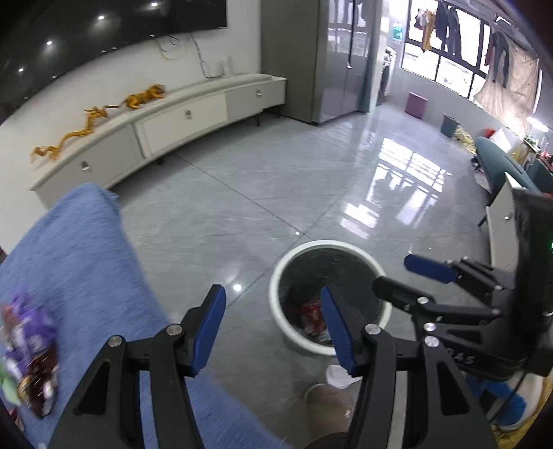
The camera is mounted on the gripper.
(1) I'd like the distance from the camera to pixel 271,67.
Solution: The depth of pixel 271,67 is 137 centimetres.
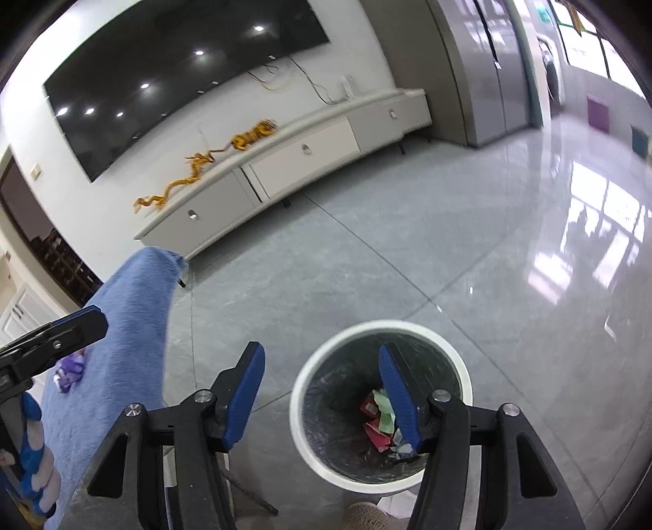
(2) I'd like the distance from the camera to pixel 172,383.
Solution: The depth of pixel 172,383 is 80 centimetres.
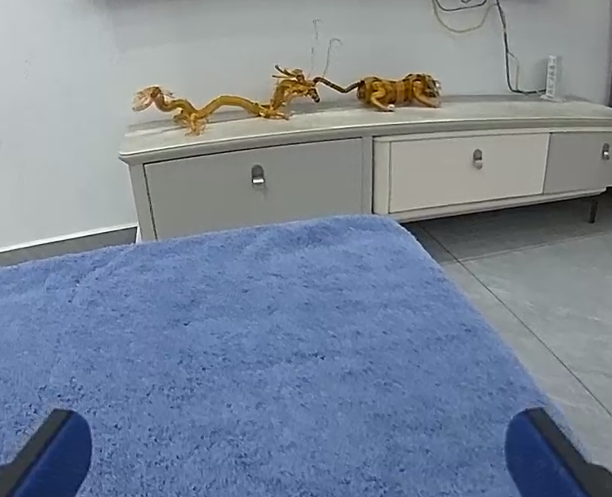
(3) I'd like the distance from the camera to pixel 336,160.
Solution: The depth of pixel 336,160 is 125 centimetres.
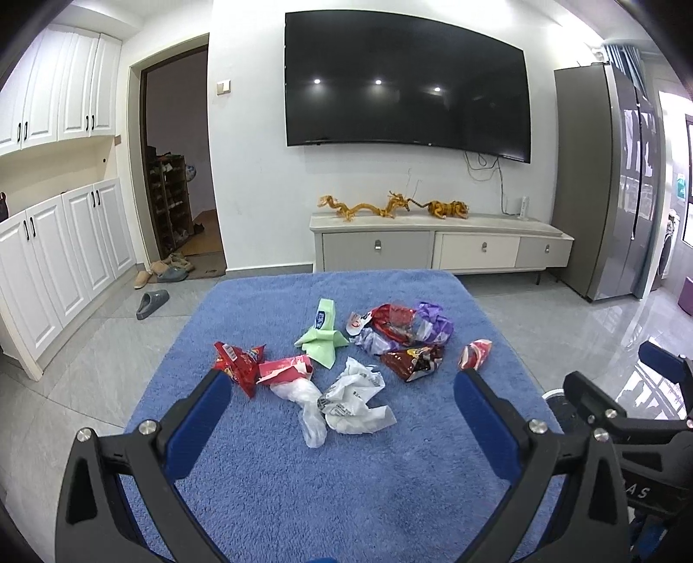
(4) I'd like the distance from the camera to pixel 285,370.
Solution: The depth of pixel 285,370 is 32 centimetres.
